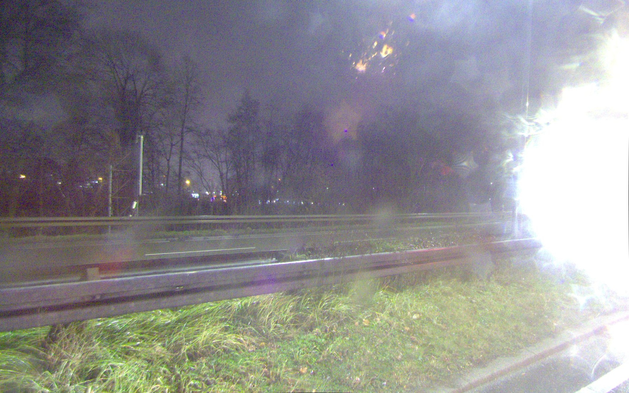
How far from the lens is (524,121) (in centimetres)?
601

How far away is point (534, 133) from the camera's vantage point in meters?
34.8

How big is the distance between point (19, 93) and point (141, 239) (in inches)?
494

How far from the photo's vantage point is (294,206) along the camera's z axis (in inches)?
846

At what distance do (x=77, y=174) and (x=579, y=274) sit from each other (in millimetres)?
17194

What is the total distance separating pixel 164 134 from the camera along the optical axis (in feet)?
119

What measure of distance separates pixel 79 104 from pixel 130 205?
42.0 ft

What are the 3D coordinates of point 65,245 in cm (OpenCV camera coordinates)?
(-808, 144, 1037)

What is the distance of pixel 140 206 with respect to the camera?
12.7m

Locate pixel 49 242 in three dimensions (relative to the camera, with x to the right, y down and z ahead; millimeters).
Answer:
(-8502, 1327, 10244)

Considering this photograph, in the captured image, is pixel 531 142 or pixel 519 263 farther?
pixel 531 142

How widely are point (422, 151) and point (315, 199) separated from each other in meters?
10.9

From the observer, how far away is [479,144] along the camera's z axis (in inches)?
1414

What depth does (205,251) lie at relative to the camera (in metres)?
8.39

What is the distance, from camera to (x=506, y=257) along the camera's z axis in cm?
612

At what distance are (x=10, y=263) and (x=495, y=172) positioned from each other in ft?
136

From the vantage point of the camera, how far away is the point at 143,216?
477 inches

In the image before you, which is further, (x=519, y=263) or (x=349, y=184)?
(x=349, y=184)

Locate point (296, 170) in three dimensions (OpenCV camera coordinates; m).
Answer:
(-1.51, -2.04, 24.00)

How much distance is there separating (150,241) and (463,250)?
10.8 metres

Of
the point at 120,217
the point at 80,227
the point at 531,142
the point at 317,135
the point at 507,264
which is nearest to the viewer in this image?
the point at 507,264

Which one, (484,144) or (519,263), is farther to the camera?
(484,144)

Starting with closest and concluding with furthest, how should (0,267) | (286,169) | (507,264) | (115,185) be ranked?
1. (507,264)
2. (0,267)
3. (115,185)
4. (286,169)
